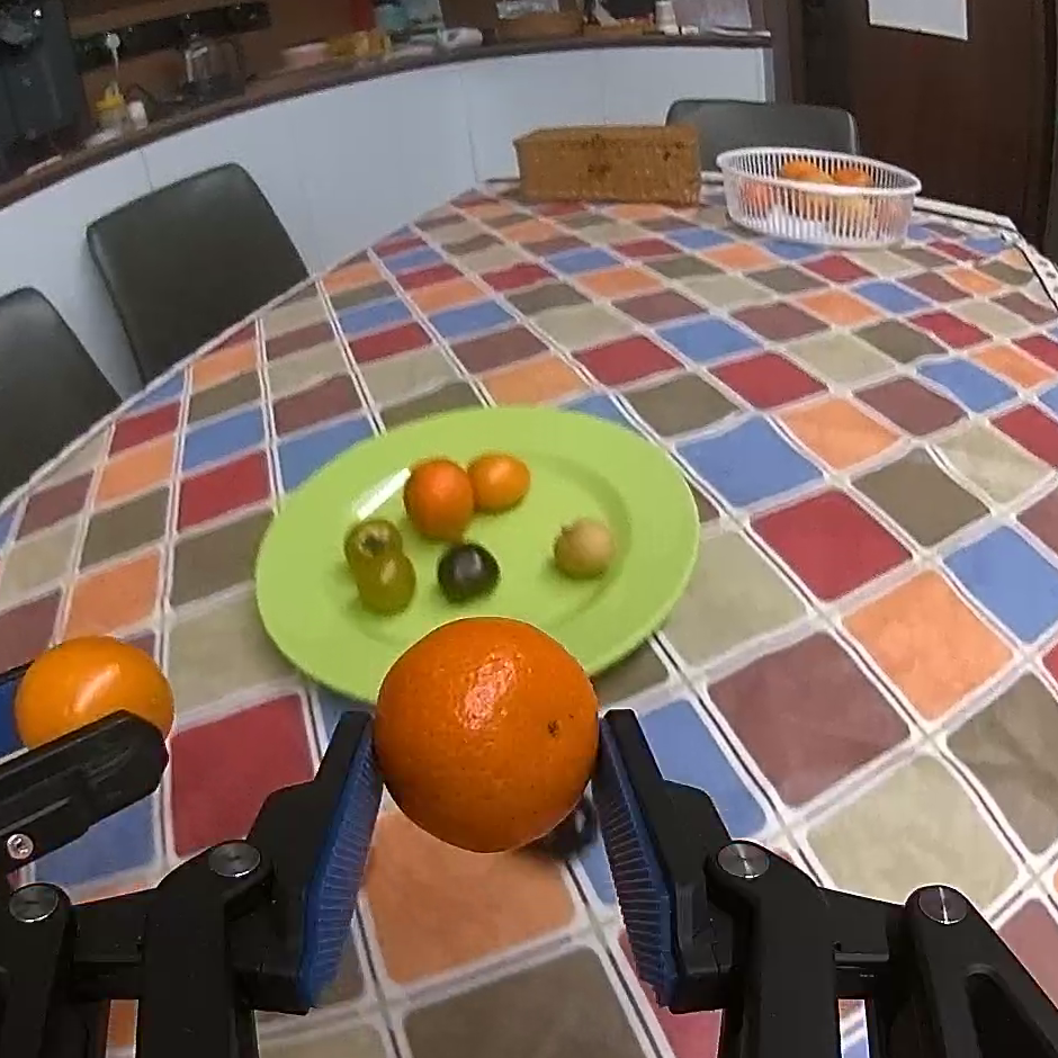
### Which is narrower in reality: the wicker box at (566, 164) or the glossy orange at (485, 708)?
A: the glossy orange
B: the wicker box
A

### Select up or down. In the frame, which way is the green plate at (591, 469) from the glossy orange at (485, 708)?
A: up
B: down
A

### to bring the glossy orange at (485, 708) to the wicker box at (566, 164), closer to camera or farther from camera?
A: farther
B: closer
A

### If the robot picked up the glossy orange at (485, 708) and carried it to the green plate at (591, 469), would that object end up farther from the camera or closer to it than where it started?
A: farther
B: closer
A

